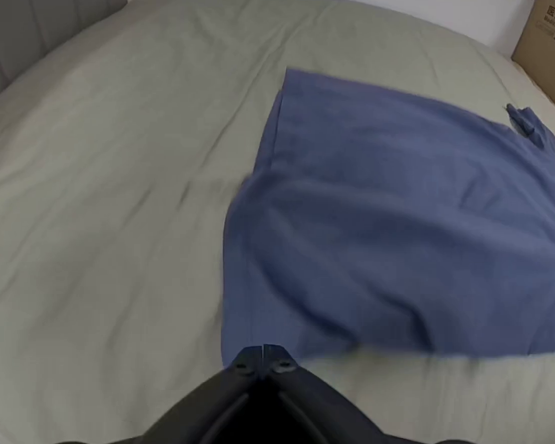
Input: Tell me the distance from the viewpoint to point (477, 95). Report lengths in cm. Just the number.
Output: 42.0
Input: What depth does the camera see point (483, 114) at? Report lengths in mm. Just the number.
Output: 376
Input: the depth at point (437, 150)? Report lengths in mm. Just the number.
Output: 295
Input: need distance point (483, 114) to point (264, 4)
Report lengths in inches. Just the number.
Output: 22.9
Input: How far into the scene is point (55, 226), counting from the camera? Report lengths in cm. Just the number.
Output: 19.8
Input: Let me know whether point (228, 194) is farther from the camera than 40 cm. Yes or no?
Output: no
